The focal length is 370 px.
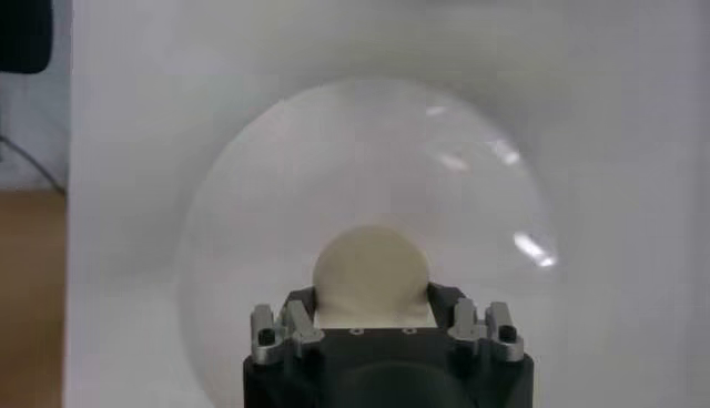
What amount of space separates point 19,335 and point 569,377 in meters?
1.167

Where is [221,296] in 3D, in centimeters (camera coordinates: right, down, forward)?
(-10.1, 6.5, 26.9)

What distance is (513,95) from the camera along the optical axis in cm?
32.0

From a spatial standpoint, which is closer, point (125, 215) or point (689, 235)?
point (125, 215)

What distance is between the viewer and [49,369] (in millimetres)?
906

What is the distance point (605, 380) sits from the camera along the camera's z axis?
349mm

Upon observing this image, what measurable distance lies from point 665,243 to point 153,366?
0.467 metres

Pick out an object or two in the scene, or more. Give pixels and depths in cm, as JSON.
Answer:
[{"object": "plate", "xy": [244, 223], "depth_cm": 27.0}]

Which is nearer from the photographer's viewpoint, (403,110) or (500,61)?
(403,110)

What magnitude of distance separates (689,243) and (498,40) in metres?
0.280

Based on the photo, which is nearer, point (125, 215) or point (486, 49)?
point (125, 215)

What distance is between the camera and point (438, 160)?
29.8cm

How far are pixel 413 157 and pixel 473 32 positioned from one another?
4.81 inches

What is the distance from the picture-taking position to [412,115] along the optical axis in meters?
0.284

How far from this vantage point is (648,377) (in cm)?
36.1

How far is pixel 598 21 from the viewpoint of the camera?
33.4cm

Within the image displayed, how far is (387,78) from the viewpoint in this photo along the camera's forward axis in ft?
0.974

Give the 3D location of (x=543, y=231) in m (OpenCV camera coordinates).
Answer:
(0.159, 0.020, 0.316)
